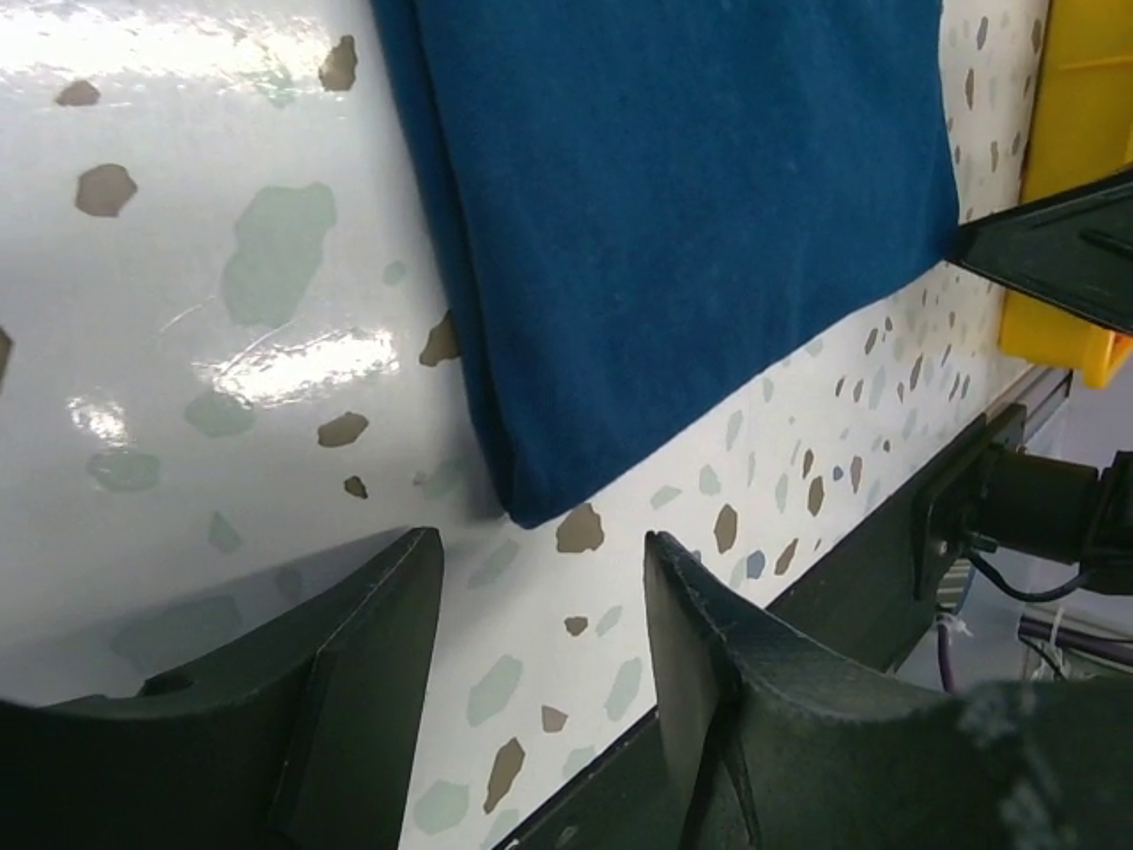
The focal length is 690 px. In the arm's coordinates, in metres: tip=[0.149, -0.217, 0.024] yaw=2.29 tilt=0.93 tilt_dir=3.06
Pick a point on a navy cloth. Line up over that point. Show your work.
Navy cloth: pixel (670, 186)
Going straight down, the gripper lands at: (480, 518)
Offset right in the image ≈ 0.050 m
Offset up in the image ≈ 0.077 m
Image right, in the arm's axes = (cos(yaw), sin(yaw)) = (cos(2.29), sin(2.29)) = (-0.659, 0.752)
Image up, in the arm's axes = (-sin(yaw), cos(yaw)) = (-0.752, -0.659)
Move = offset right × image right + offset up × image up = 0.050 × (-0.659, 0.752) + 0.077 × (-0.752, -0.659) = (-0.091, -0.013) m
Goal = tip + move = (0.149, -0.217) + (-0.091, -0.013) = (0.058, -0.230) m
Length of the move = √((-0.091)² + (-0.013)²) = 0.092 m
Already lined up (within 0.02 m)? 0.092 ≥ 0.02, so no
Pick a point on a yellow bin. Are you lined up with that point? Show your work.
Yellow bin: pixel (1084, 107)
Going straight down, the gripper lands at: (480, 518)
Offset right in the image ≈ 0.416 m
Offset up in the image ≈ 0.147 m
Image right, in the arm's axes = (cos(yaw), sin(yaw)) = (cos(2.29), sin(2.29)) = (-0.659, 0.752)
Image up, in the arm's axes = (-sin(yaw), cos(yaw)) = (-0.752, -0.659)
Move = offset right × image right + offset up × image up = 0.416 × (-0.659, 0.752) + 0.147 × (-0.752, -0.659) = (-0.385, 0.216) m
Goal = tip + move = (0.149, -0.217) + (-0.385, 0.216) = (-0.236, -0.001) m
Length of the move = √((-0.385)² + 0.216²) = 0.441 m
Lined up (within 0.02 m)? 0.441 ≥ 0.02, so no
